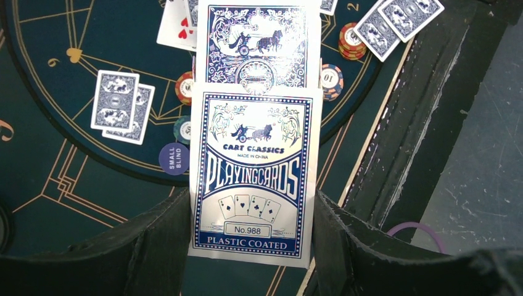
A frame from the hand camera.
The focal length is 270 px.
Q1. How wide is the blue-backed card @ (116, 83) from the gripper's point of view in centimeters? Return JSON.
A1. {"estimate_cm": 6.2}

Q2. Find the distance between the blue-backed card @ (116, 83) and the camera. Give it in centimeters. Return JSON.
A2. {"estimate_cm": 38.9}

